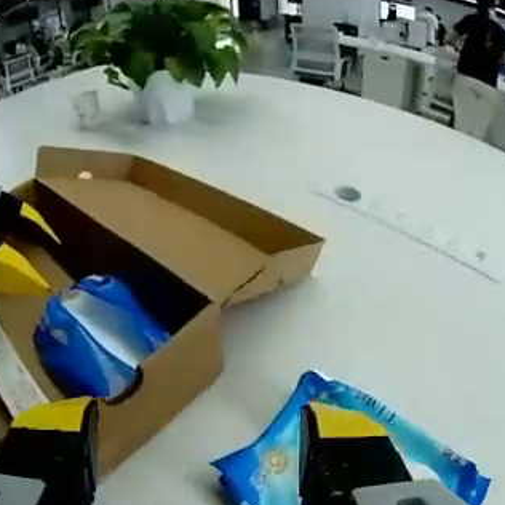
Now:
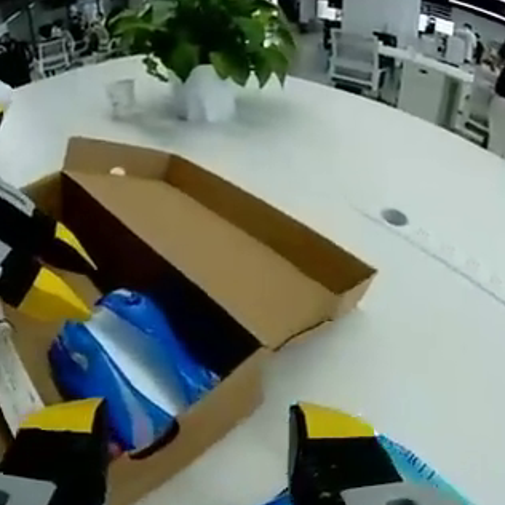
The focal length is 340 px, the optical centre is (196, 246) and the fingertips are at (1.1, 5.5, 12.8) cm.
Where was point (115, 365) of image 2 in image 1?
[91, 336]
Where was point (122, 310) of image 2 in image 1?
[95, 291]
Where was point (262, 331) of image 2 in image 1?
[213, 291]
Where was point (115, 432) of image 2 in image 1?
[95, 394]
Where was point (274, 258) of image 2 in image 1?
[231, 239]
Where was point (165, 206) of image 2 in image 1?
[131, 203]
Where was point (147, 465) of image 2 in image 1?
[123, 416]
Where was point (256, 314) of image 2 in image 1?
[209, 279]
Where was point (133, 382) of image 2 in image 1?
[107, 349]
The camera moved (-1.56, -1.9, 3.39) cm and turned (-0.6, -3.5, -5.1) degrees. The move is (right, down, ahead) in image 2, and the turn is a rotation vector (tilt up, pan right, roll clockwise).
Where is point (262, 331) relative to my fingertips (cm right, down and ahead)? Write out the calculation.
In image 1: (213, 291)
Lens distortion: too large to triangulate
Depth ~ 18.3 cm
Right of the camera ~ 3.7 cm
Down from the camera ~ 4.8 cm
From the fingertips = (right, down, depth) - fingertips = (3.7, 4.8, 18.3) - (1.1, 5.5, 12.8) = (2.6, -0.7, 5.5) cm
Is that point where the fingertips would close? no
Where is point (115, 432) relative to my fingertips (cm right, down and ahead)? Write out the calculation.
In image 1: (95, 394)
Lens distortion: too large to triangulate
Depth ~ 17.1 cm
Right of the camera ~ -4.7 cm
Down from the camera ~ 10.7 cm
From the fingertips = (right, down, depth) - fingertips = (-4.7, 10.7, 17.1) - (1.1, 5.5, 12.8) = (-5.8, 5.2, 4.3) cm
Is that point where the fingertips would close? no
